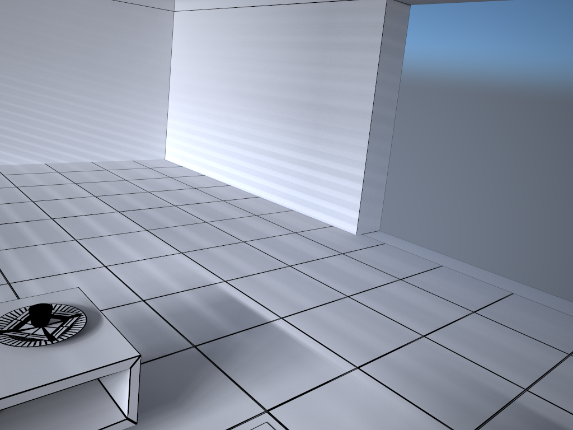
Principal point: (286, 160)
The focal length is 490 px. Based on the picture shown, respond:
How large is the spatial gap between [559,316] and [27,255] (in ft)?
12.3

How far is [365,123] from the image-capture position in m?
4.66

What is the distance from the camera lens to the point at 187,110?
23.2 ft

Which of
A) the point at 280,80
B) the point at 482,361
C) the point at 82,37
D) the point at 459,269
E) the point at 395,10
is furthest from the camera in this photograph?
the point at 82,37

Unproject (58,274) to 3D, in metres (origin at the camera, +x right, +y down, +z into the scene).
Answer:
(-1.51, 0.75, 3.26)

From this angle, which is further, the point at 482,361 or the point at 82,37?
the point at 82,37

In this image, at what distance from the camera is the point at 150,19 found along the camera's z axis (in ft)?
23.2

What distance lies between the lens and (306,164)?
17.3 feet

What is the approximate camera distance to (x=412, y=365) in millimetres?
2611

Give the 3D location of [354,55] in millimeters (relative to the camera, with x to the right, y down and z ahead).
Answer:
(651, -1005, 4726)

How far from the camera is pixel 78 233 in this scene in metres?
4.06

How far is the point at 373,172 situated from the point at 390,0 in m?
1.59

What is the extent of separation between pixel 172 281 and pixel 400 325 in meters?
1.52

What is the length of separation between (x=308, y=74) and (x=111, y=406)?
3.92 metres

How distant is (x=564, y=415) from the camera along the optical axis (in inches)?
91.5

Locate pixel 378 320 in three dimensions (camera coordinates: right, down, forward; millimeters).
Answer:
(574, 1000, 3076)

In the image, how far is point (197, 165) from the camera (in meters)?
6.93

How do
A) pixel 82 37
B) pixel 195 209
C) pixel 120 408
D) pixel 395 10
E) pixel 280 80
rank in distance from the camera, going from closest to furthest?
1. pixel 120 408
2. pixel 395 10
3. pixel 195 209
4. pixel 280 80
5. pixel 82 37

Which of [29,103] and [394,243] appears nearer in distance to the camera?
[394,243]

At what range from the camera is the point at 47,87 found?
20.8ft

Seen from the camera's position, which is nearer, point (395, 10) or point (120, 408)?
point (120, 408)

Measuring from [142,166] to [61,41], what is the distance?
6.31ft

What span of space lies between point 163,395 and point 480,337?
1909 mm
